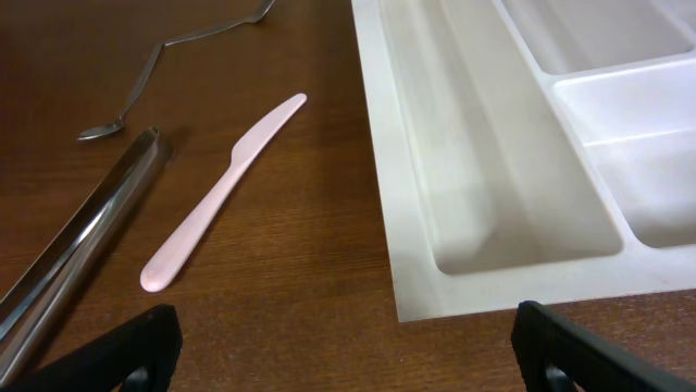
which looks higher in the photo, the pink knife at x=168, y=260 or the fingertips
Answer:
In the photo, the pink knife at x=168, y=260 appears higher than the fingertips.
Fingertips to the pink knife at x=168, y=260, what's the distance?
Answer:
About 16.6 cm from the pink knife at x=168, y=260.
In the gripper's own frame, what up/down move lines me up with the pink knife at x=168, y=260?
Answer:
Move 5.9 cm down.
